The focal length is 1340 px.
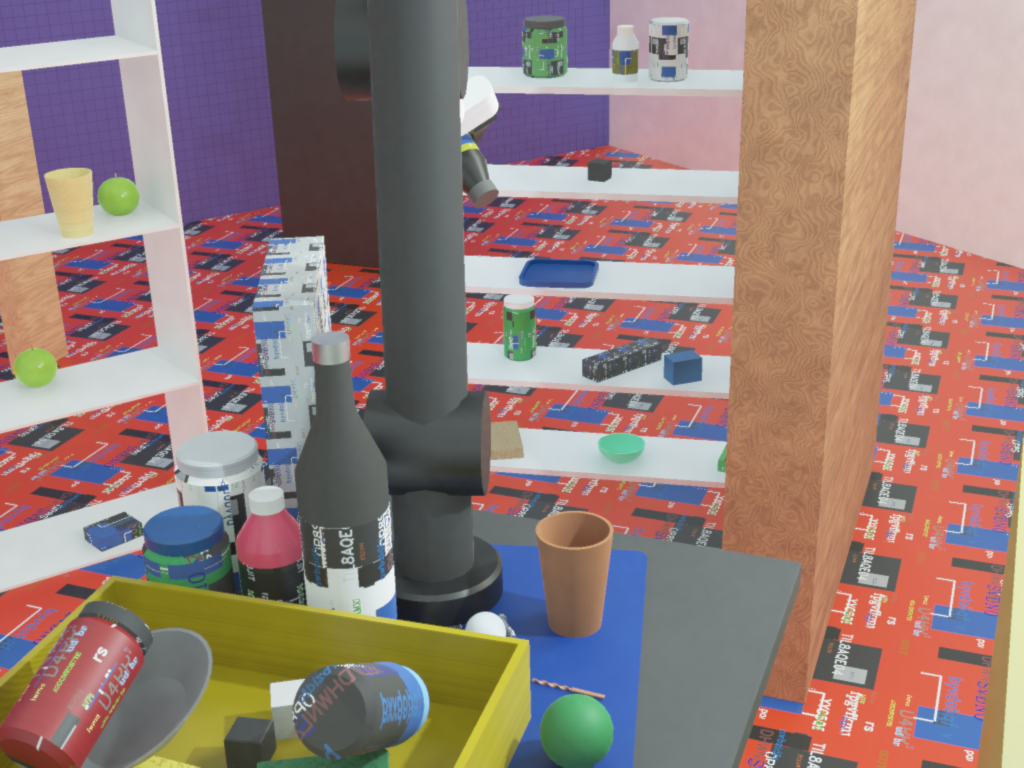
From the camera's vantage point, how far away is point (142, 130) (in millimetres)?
2473

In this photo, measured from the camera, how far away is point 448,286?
3.734ft

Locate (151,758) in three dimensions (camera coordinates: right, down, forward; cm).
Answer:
(-27.2, 28.3, 101.2)

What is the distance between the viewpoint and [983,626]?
2.286 meters

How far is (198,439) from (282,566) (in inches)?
7.22

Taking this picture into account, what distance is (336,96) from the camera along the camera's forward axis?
156.36 inches

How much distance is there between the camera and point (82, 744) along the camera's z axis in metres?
0.951

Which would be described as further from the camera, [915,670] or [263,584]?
[915,670]

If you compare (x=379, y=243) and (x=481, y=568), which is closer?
(x=379, y=243)

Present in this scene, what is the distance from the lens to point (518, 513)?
2690mm

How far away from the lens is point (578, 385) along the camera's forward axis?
274.3 centimetres

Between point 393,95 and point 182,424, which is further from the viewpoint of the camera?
point 182,424

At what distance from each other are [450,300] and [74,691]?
0.432 m

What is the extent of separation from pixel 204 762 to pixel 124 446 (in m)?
2.073

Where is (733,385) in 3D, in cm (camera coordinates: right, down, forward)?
(32.0, 0.2, 193.5)

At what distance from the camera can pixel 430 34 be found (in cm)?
106.9

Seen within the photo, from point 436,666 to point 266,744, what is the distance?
14.9 cm

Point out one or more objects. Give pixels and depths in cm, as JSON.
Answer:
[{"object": "jar", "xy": [359, 708], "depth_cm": 93.3}]
